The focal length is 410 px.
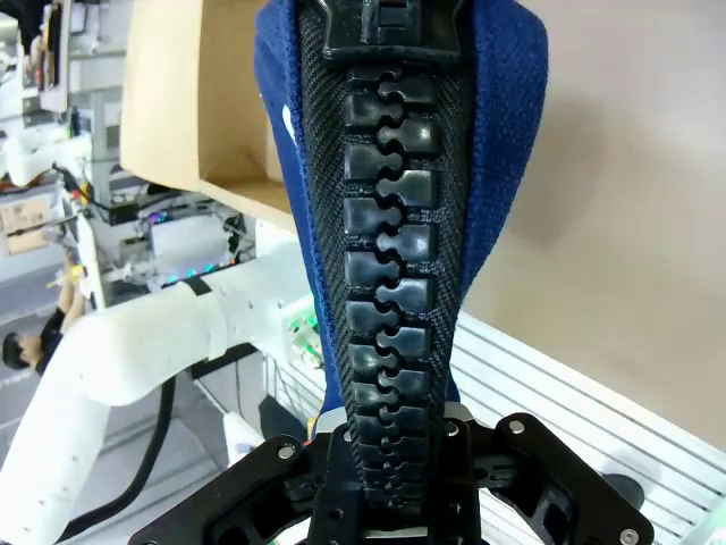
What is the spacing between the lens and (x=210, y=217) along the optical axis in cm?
207.2

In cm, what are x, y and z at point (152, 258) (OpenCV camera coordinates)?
(-107.4, -11.5, 193.3)

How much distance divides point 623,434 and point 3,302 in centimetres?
499.7

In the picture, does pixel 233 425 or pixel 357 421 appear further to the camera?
pixel 233 425

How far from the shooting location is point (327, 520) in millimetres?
78

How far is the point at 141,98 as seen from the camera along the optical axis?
406 mm

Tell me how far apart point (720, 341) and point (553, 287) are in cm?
12.5

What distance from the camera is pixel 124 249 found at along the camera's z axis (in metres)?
1.872

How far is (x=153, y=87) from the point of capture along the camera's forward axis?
1.257 ft

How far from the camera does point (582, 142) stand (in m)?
0.222

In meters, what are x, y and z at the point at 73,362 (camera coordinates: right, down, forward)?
(-0.335, 0.095, 0.392)

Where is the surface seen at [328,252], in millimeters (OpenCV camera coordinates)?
(-5, -4, 61)

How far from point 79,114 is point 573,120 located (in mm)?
2098

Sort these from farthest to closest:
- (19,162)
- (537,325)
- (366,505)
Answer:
(19,162), (537,325), (366,505)

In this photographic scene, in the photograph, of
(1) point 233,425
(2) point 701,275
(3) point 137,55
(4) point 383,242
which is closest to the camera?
(4) point 383,242

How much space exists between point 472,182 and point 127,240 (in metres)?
2.186

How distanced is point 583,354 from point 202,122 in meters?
0.382

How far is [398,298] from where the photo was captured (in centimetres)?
6.1

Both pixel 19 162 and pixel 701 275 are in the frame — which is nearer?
pixel 701 275

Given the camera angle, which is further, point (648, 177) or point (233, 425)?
point (233, 425)

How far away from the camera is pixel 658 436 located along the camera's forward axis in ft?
1.132

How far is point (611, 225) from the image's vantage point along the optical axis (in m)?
0.225

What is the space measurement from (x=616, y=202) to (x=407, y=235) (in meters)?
0.223
